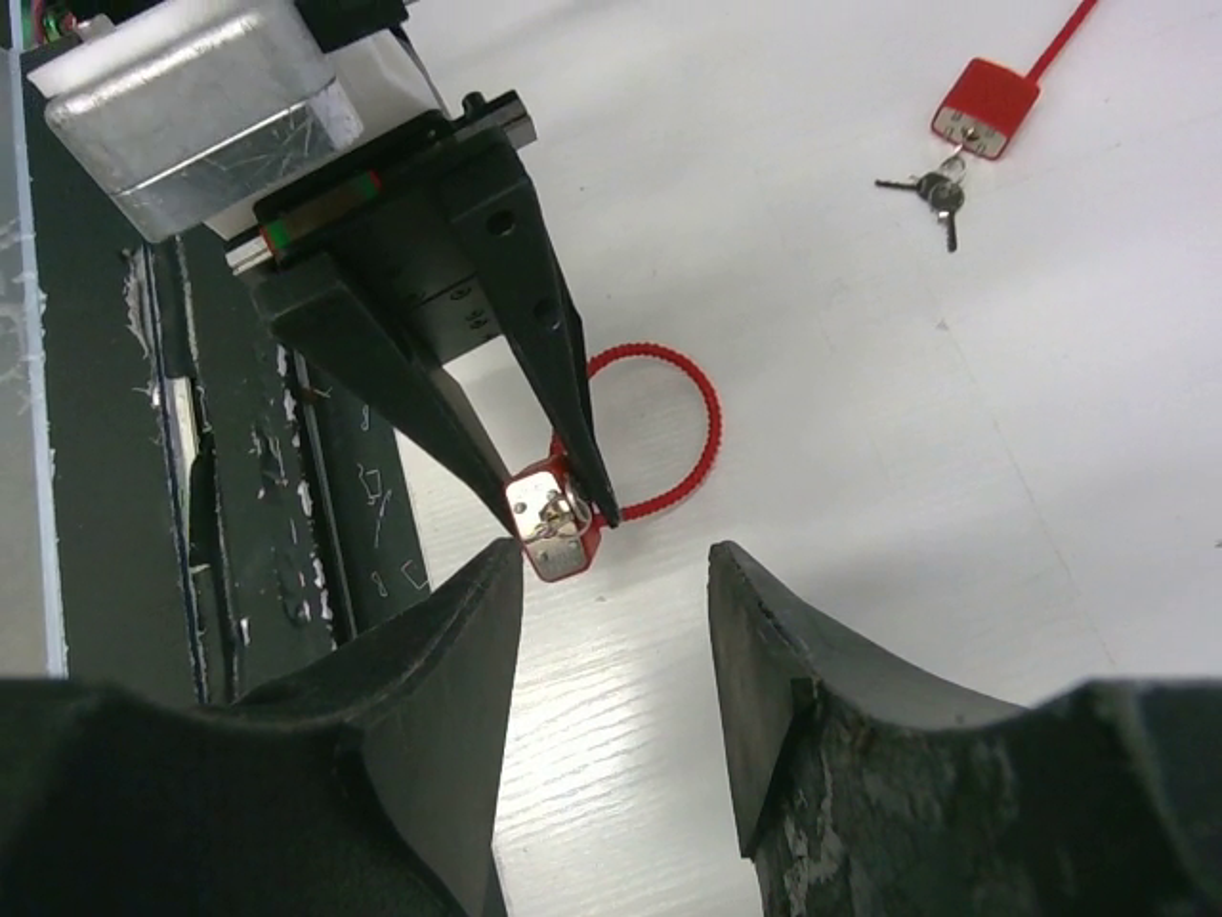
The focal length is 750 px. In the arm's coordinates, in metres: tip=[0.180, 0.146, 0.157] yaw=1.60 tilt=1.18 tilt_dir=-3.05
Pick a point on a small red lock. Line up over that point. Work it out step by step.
Small red lock: pixel (554, 516)
Going straight down, the gripper lands at: (670, 629)
Gap right in the picture ≈ -0.025 m
Gap up in the picture ≈ 0.024 m
Picture right, in the arm's axes = (cos(yaw), sin(yaw)) = (cos(1.60), sin(1.60)) = (-0.029, 1.000)
Picture up, in the arm's axes = (-sin(yaw), cos(yaw)) = (-1.000, -0.029)
Move = gap right · picture right + gap up · picture up = -0.025 · (-0.029, 1.000) + 0.024 · (-1.000, -0.029) = (-0.023, -0.026) m
Goal = tip + move = (0.180, 0.146) + (-0.023, -0.026) = (0.157, 0.120) m
Length of the move = √((-0.023)² + (-0.026)²) = 0.035 m
Lined up already (within 0.02 m)? 0.035 ≥ 0.02, so no
